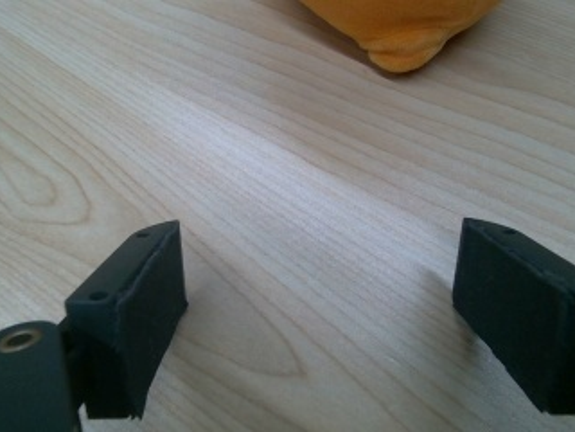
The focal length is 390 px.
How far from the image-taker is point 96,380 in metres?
0.06

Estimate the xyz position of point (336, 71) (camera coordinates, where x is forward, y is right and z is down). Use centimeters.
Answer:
(15.3, 1.9, -5.7)

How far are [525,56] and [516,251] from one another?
0.406 feet

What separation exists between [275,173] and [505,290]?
0.08 meters

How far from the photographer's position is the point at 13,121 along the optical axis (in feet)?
0.46

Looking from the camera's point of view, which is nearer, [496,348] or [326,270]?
[496,348]

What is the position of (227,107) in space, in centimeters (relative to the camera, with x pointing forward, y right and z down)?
(14.4, -2.2, -4.0)

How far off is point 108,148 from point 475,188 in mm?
124

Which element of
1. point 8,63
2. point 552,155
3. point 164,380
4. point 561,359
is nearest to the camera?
point 561,359

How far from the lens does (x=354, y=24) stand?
13.8 cm

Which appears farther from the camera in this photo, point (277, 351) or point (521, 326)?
point (277, 351)

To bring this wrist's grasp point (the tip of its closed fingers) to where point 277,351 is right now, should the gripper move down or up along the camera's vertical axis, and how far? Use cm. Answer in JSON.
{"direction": "down", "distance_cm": 2.9}

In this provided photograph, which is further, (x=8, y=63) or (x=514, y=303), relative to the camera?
(x=8, y=63)

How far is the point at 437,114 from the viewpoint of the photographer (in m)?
0.14

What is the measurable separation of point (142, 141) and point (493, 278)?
0.12 metres

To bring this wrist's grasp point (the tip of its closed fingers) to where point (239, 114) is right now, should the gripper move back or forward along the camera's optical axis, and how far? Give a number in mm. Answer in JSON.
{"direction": "forward", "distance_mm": 30}

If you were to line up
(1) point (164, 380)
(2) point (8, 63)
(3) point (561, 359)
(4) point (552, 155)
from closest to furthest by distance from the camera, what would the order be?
(3) point (561, 359), (1) point (164, 380), (4) point (552, 155), (2) point (8, 63)

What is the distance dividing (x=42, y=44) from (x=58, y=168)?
0.227ft

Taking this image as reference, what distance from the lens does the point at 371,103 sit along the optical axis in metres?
0.14

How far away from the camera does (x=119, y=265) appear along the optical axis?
2.77 inches

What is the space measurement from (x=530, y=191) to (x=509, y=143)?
20 mm

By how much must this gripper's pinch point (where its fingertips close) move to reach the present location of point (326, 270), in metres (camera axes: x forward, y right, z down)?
(0.000, 0.003, 0.009)

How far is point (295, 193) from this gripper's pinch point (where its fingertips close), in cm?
2.0

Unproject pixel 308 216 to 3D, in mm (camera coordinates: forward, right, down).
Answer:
(122, 6, 0)

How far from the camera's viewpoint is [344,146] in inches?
5.32

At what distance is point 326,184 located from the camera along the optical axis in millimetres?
127

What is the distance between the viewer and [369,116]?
142 millimetres
